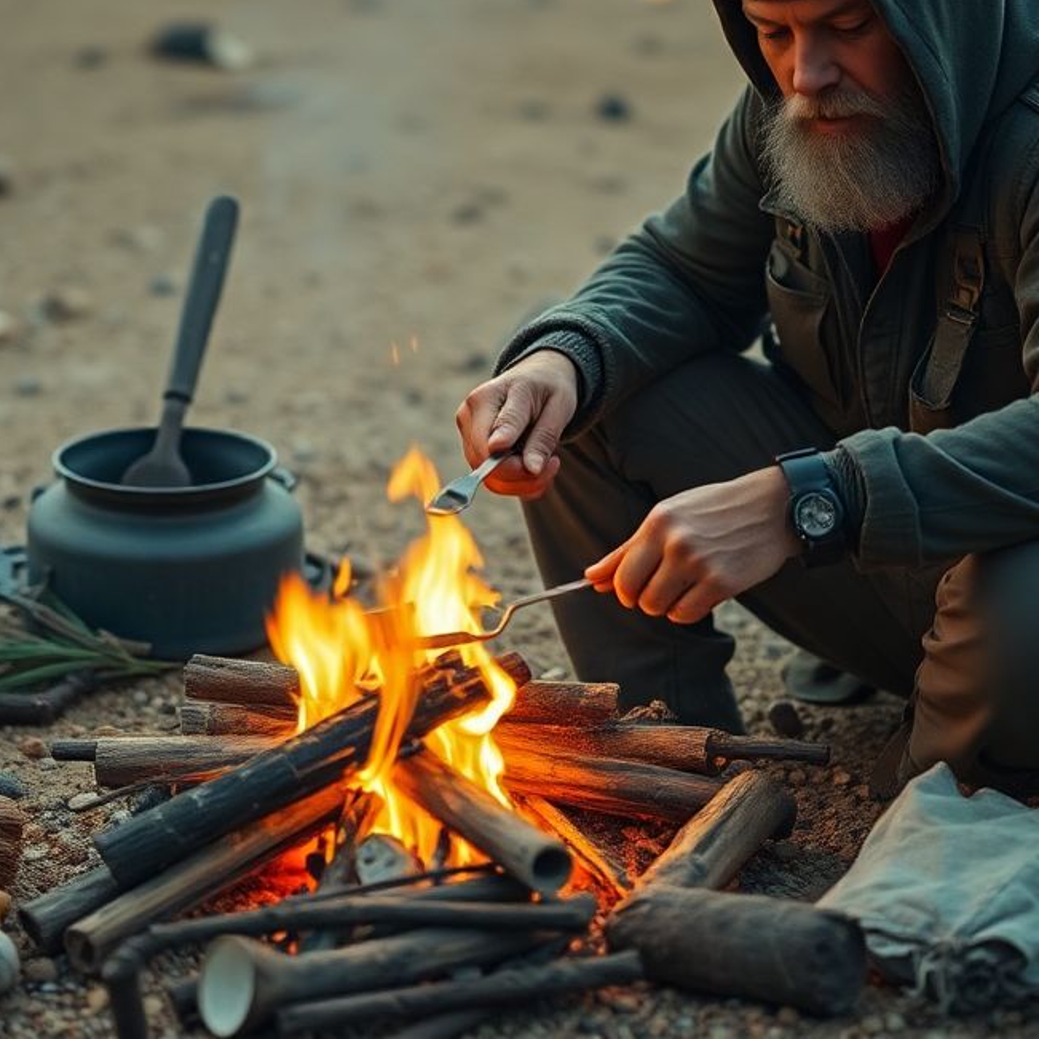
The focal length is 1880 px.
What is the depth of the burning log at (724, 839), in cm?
307.8
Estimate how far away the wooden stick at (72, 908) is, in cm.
291.4
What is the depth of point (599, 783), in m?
3.252
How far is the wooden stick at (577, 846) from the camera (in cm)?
312.5
